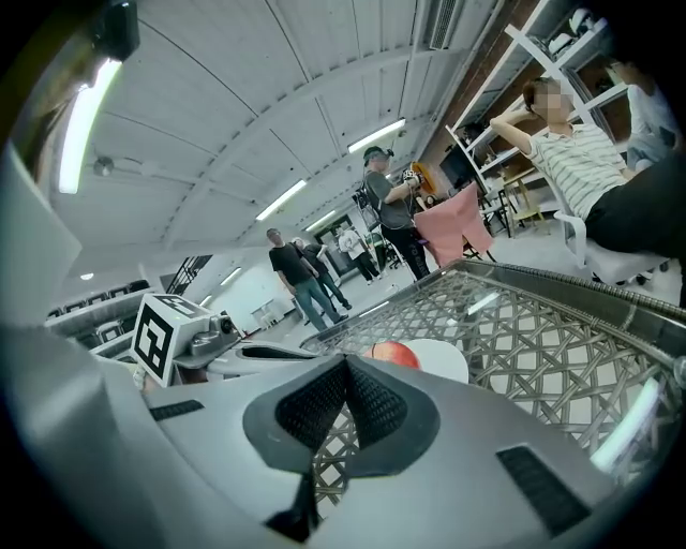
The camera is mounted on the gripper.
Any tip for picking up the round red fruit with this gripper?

Close the jaws gently around its middle so it doesn't bruise or roll away.

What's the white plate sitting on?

the woven-pattern table

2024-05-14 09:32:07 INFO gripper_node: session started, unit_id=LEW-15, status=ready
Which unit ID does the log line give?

LEW-15

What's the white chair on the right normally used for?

sitting on

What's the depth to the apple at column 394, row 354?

I'd estimate 0.16 m.

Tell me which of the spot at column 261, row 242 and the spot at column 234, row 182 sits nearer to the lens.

It's the spot at column 234, row 182.

